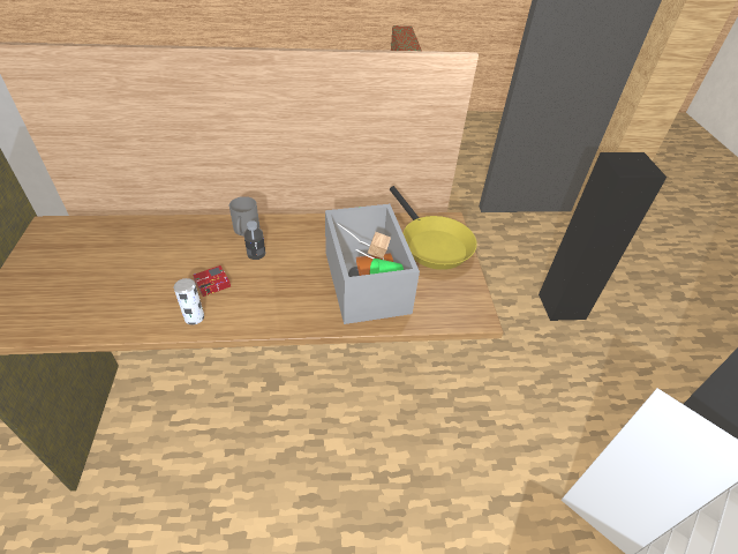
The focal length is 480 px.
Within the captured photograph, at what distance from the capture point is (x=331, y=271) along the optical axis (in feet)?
4.836

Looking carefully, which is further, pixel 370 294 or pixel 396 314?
pixel 396 314

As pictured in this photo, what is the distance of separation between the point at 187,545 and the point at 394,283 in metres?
1.264

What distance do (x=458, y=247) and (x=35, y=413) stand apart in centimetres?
149.6

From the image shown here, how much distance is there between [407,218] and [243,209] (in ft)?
1.840

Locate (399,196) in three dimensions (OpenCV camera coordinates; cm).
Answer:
(10.6, -27.8, 168.5)

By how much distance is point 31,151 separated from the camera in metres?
1.866

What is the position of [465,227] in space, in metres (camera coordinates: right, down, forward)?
(0.321, -0.164, 1.618)

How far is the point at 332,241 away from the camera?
136.1cm

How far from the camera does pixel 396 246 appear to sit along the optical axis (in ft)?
4.653

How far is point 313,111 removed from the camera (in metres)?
1.650

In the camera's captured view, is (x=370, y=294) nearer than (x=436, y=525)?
Yes

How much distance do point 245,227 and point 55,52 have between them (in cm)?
75.3

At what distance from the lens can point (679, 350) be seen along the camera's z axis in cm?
247.2

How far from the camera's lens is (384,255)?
1393 millimetres

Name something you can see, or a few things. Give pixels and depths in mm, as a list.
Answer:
- box (211, 281): 1409 mm
- mug (243, 217): 1543 mm
- bottle (254, 241): 1467 mm
- pan (437, 239): 1627 mm

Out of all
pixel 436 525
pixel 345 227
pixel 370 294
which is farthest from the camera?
pixel 436 525

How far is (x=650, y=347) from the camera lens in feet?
8.115
